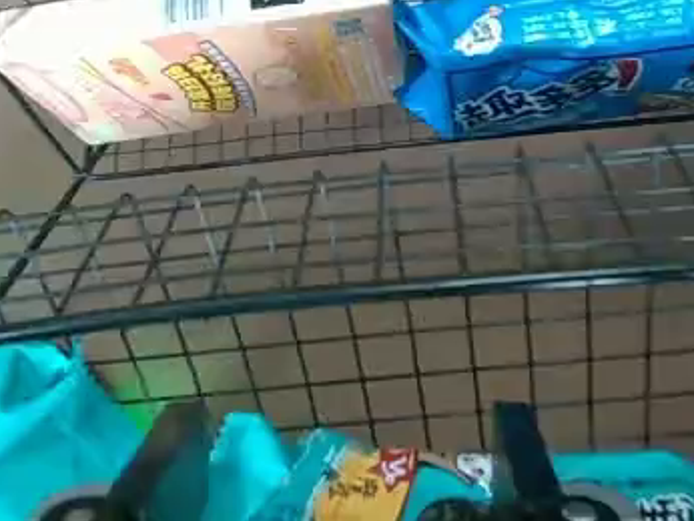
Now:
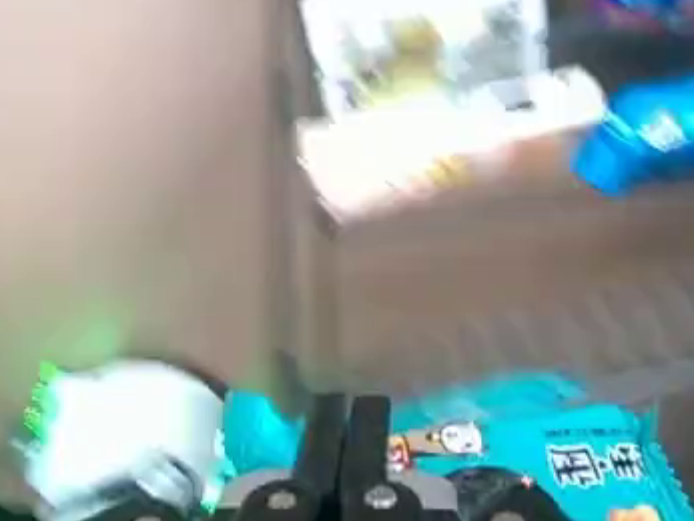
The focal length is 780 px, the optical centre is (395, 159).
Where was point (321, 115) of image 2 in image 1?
hidden
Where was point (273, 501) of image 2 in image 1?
on the gripper
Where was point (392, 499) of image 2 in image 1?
on the gripper
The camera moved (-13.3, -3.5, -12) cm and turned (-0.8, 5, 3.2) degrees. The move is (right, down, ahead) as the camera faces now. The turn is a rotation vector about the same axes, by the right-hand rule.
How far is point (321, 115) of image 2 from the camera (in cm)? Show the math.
In image 1: hidden, so can't triangulate
Estimated depth ~ 56.9 cm
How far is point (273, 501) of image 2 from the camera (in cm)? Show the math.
In image 1: it moves with the camera, so can't triangulate
Estimated depth ~ 10.7 cm
